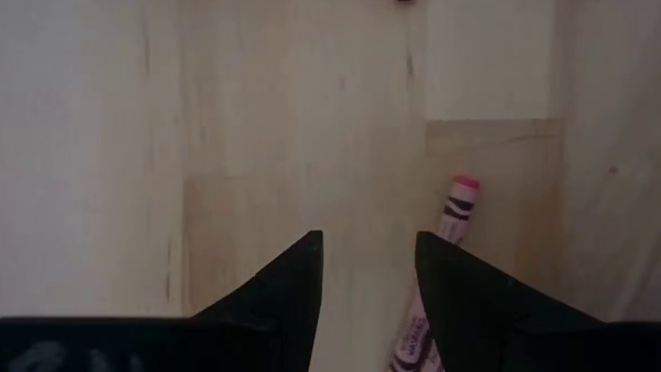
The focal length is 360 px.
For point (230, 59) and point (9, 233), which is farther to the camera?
point (9, 233)

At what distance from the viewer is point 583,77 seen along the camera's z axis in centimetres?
11.4

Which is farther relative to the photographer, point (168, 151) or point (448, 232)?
point (168, 151)

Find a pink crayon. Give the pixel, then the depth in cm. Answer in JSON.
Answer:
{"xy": [412, 336], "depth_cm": 12.5}

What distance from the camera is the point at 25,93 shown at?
0.15m

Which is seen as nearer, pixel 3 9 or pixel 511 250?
pixel 511 250

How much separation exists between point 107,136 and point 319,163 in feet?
0.28

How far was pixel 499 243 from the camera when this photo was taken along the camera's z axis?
0.12 meters

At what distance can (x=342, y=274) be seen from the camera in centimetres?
13.3

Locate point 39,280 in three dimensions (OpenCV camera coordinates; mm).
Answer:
(-125, 41, 155)

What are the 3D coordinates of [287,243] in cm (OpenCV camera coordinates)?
(-1.6, 2.2, 13.5)

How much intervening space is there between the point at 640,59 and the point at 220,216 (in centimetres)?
15.4

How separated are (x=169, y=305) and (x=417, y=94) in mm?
127

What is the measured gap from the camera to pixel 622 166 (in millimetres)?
114

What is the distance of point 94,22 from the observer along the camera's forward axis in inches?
5.56

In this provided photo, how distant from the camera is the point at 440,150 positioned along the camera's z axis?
0.405ft

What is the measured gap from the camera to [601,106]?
114mm

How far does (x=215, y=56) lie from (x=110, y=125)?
0.169 feet
